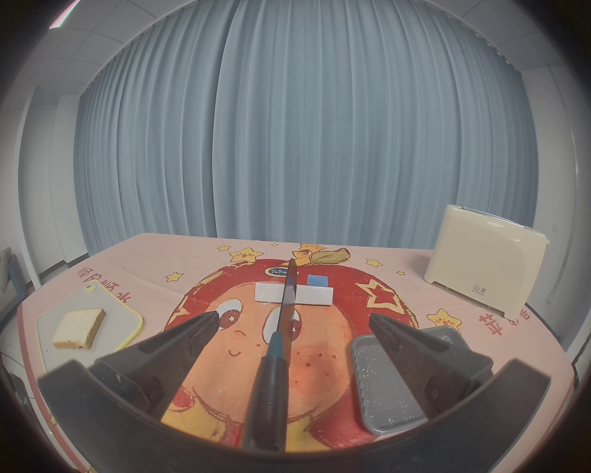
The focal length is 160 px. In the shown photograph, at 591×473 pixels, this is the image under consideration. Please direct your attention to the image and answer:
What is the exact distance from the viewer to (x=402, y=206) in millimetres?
884

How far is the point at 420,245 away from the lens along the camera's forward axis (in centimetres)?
92.3

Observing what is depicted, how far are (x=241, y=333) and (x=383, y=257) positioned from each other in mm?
364

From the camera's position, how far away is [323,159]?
2.730 feet

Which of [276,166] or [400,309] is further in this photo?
[276,166]

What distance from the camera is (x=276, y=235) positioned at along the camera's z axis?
1010mm

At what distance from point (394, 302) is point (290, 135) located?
2.985ft

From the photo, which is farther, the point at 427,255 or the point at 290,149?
the point at 290,149

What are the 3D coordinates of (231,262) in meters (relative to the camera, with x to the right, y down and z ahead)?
(-0.143, 0.059, 0.345)

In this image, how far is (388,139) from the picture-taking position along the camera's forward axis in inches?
28.83

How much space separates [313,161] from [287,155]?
0.15 meters

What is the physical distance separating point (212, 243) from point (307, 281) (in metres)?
0.32

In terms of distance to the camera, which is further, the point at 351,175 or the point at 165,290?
the point at 351,175

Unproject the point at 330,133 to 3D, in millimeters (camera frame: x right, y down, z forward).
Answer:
(196, -567, 781)

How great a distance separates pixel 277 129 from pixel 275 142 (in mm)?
78

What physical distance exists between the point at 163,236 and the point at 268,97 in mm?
945

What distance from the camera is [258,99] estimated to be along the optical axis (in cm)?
75.1

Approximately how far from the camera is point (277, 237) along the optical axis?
1.01 m

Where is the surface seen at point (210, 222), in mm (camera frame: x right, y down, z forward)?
(-565, -94, 994)

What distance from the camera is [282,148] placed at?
819mm

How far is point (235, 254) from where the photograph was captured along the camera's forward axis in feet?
1.25

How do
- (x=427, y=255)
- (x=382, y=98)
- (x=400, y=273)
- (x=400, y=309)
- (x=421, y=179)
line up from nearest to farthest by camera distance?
(x=400, y=309) → (x=400, y=273) → (x=427, y=255) → (x=382, y=98) → (x=421, y=179)

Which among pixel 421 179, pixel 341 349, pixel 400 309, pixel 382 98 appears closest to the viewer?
pixel 341 349
